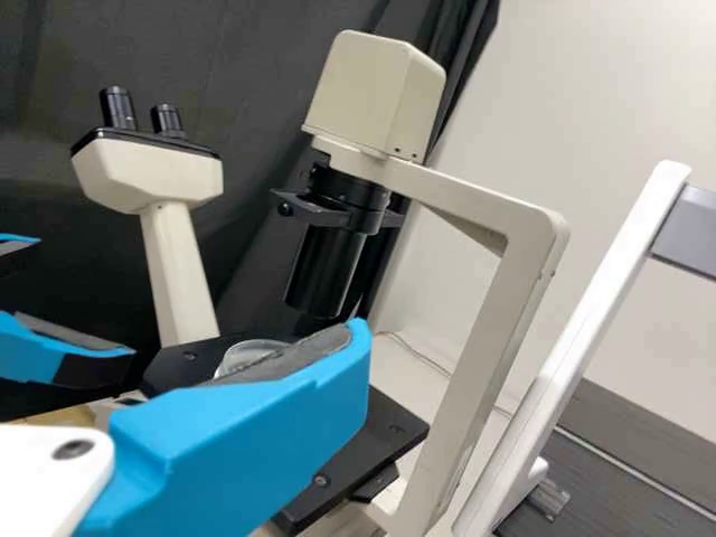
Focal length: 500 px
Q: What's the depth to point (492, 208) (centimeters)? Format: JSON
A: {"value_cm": 28.2}
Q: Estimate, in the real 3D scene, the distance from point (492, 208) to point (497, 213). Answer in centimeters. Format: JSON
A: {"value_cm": 0.4}
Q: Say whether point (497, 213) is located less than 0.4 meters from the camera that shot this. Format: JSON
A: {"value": true}
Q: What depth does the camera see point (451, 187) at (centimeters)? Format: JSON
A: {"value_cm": 29.4}
